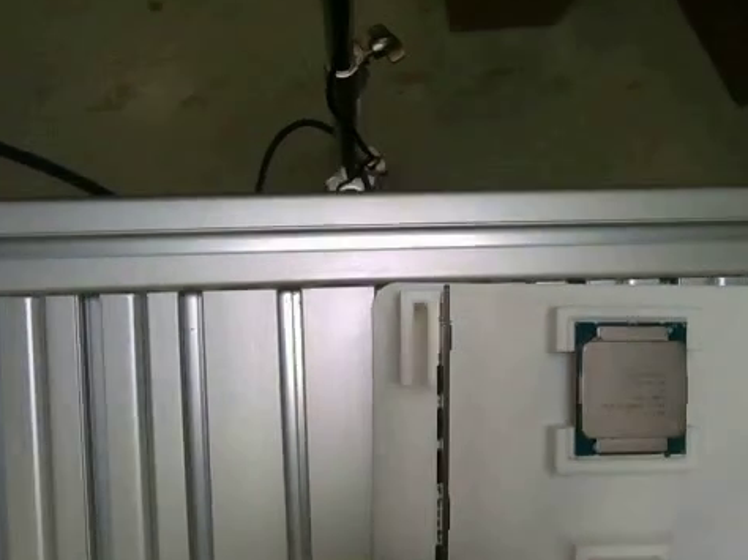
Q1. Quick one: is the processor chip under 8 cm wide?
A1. Yep

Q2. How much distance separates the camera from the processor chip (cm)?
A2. 24.0 cm

